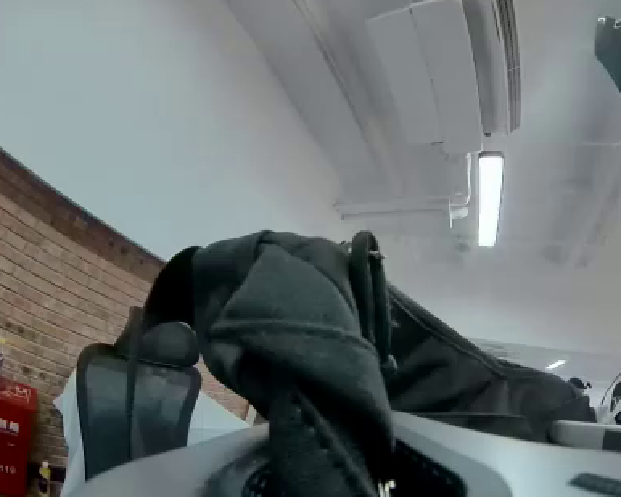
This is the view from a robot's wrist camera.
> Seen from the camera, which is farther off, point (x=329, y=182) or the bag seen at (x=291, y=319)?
point (x=329, y=182)
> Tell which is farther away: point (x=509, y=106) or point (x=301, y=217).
point (x=301, y=217)
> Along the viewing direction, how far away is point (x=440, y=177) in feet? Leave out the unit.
7
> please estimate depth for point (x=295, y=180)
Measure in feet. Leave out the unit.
7
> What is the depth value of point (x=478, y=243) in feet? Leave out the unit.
7
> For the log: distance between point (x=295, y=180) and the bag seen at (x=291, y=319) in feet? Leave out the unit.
7
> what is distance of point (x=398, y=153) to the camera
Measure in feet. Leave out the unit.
7
